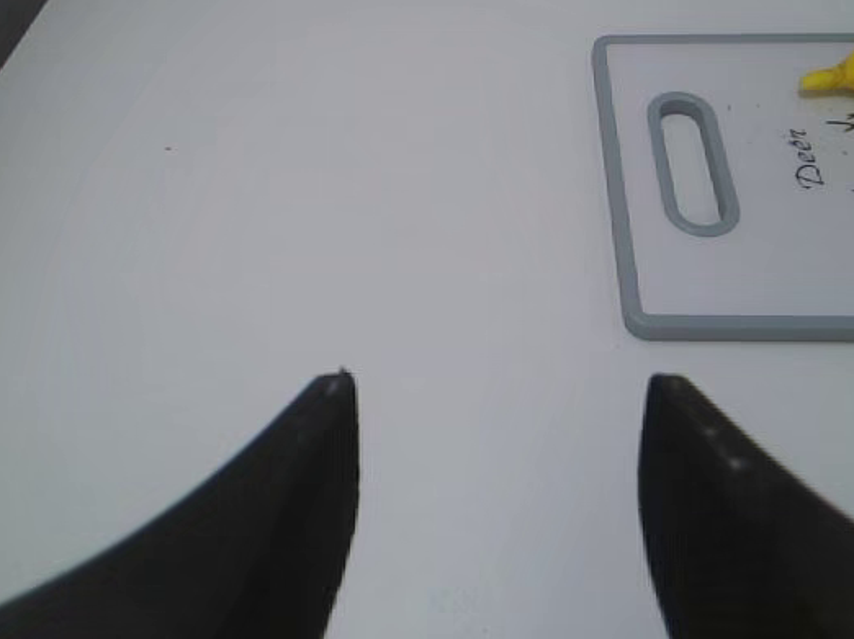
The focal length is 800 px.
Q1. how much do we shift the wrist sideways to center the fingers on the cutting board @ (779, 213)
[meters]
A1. 0.155 to the right

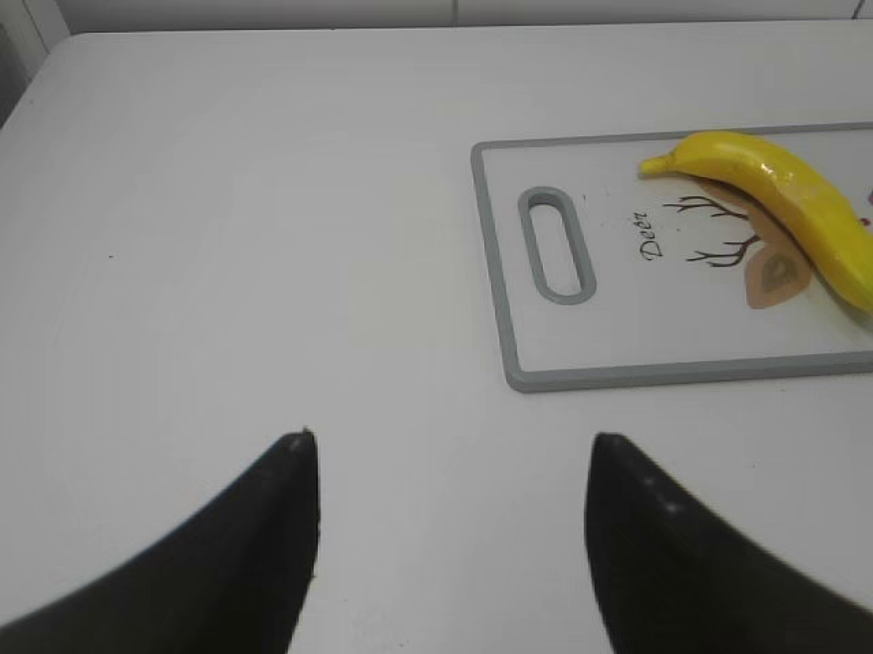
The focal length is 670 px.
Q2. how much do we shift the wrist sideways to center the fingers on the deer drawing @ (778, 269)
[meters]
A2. 0.218 to the right

